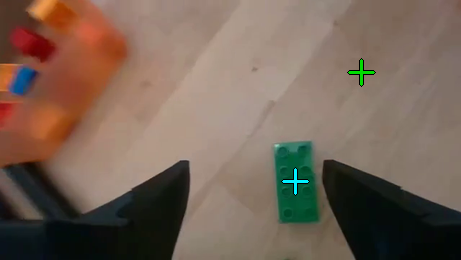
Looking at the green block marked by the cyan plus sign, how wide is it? Around 30 mm.
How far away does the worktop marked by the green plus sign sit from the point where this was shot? Around 207 mm.
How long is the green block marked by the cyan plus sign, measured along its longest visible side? Around 65 mm.
